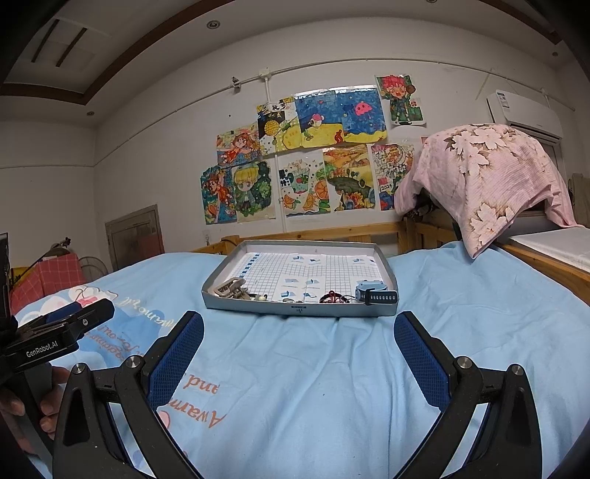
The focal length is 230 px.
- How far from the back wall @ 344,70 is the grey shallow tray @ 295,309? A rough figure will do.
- Roughly 140 centimeters.
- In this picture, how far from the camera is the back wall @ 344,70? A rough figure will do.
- Roughly 105 centimeters.
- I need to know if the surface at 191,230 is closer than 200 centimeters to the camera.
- Yes.
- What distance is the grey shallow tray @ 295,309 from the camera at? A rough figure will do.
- Roughly 36 centimeters.
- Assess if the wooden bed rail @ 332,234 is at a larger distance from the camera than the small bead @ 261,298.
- Yes.
